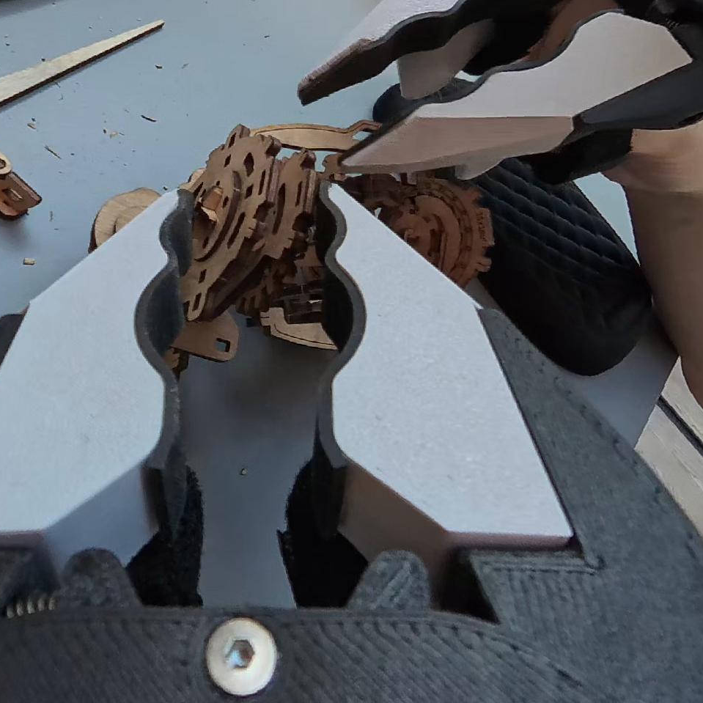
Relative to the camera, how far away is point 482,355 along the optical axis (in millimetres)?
91

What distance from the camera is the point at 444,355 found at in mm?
90

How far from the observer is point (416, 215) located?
0.589 feet

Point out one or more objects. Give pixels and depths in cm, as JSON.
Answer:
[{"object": "gear assembly", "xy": [252, 232], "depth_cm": 13.5}]

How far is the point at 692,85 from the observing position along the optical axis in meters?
0.17

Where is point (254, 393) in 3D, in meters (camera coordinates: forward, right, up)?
(0.195, -0.033, -0.011)

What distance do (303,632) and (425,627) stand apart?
1.1 centimetres

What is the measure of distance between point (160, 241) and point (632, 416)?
28.2 centimetres

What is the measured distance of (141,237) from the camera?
0.347 feet

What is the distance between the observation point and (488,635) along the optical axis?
5.9 cm

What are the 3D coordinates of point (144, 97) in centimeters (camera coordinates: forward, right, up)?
(21.7, -8.4, 10.4)

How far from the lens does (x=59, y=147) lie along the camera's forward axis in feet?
0.60

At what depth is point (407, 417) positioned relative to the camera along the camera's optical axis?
0.08 meters
